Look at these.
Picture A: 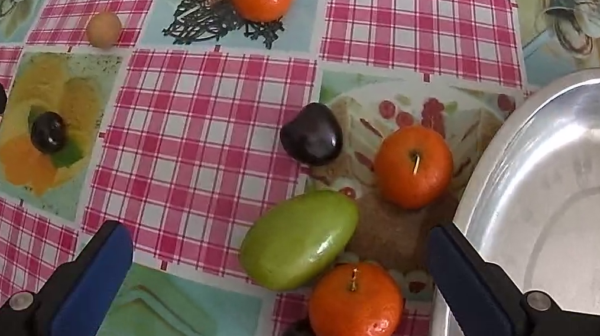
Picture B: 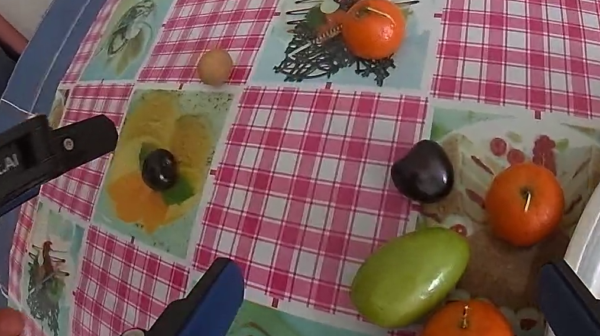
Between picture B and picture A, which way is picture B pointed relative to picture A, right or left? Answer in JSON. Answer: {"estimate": "left"}
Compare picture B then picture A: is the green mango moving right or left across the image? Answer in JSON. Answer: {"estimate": "left"}
